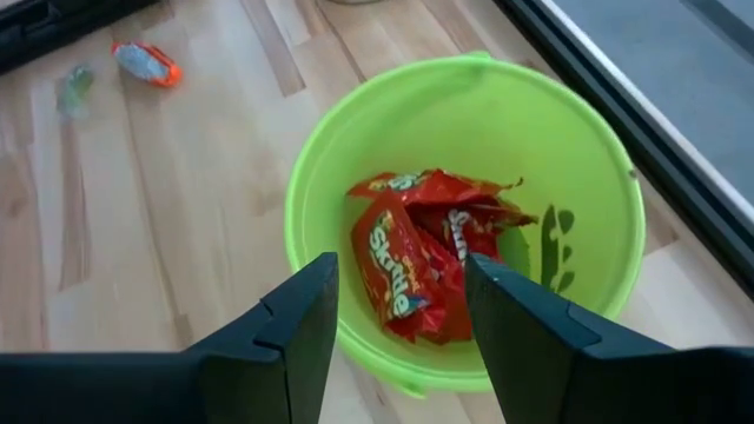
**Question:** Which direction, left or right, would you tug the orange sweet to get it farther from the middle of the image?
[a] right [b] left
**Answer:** b

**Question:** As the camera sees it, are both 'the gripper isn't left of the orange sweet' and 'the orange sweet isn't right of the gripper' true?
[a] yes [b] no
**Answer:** a

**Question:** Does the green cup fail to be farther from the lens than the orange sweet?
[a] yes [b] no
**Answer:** a

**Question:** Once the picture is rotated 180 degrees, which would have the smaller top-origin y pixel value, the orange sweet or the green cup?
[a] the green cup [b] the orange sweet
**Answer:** a

